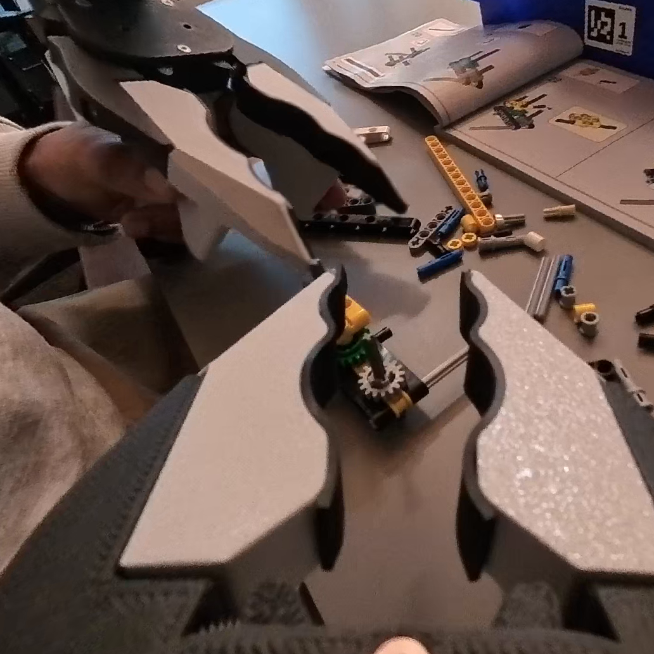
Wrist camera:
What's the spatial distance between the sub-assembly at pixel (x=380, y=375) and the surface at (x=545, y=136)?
20.3 centimeters
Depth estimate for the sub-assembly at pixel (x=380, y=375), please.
18.6 centimeters
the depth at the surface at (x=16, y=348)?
20.9 centimeters
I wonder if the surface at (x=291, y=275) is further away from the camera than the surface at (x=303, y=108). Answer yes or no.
yes
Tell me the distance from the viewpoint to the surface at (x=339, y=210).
29.6 centimeters
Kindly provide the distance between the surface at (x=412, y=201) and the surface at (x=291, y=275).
8.3 centimeters
